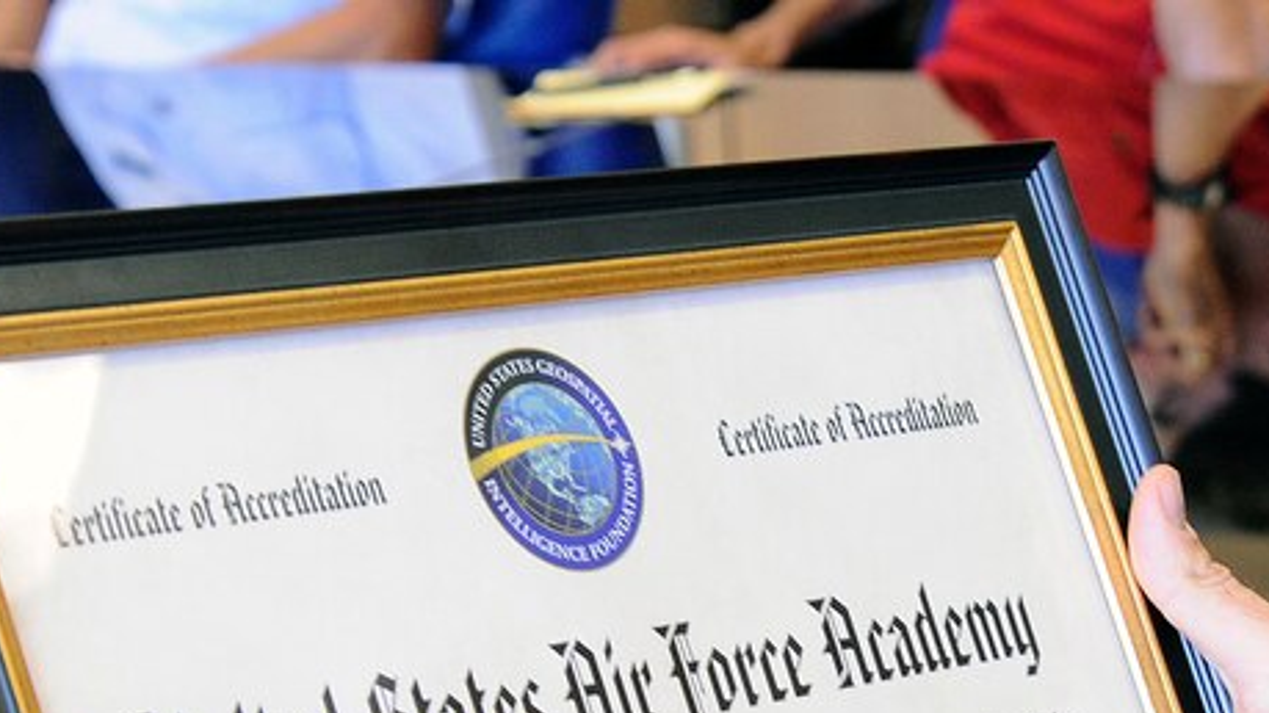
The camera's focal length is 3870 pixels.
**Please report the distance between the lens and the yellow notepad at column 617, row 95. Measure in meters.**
about 3.58 meters

